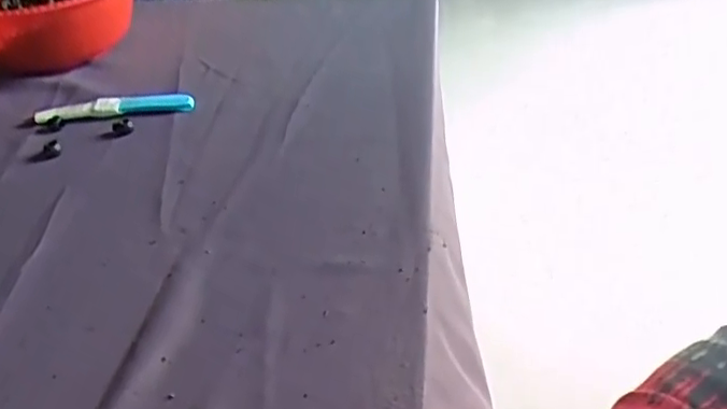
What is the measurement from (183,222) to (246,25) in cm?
38.4

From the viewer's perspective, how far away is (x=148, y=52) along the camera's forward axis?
0.79 metres

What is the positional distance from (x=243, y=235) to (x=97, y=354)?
131 millimetres

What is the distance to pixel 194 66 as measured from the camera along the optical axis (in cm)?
74.3

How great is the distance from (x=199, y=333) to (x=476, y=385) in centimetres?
18.0

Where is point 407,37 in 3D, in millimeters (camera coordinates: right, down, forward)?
(50, -191, 756)

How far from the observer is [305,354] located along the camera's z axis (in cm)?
40.0

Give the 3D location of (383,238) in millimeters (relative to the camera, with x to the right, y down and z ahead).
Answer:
(15, 25, 484)

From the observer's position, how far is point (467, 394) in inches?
15.85

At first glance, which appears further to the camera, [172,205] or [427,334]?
[172,205]

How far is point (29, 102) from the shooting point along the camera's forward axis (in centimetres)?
67.6

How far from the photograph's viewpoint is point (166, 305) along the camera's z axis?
1.435ft

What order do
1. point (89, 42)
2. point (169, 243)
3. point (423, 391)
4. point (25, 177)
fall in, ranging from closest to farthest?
point (423, 391) → point (169, 243) → point (25, 177) → point (89, 42)

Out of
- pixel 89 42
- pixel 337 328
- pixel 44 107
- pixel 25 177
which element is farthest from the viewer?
pixel 89 42

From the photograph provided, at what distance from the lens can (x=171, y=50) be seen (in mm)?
784

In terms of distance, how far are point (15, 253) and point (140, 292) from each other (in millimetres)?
117

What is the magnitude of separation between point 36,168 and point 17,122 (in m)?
0.09

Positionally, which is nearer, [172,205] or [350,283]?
[350,283]

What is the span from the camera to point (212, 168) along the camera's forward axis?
557 mm

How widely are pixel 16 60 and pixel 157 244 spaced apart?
1.166ft

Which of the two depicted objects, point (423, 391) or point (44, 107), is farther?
point (44, 107)

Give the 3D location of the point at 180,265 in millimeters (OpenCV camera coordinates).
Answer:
(-130, 43, 467)

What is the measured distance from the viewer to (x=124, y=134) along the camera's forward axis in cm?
62.0
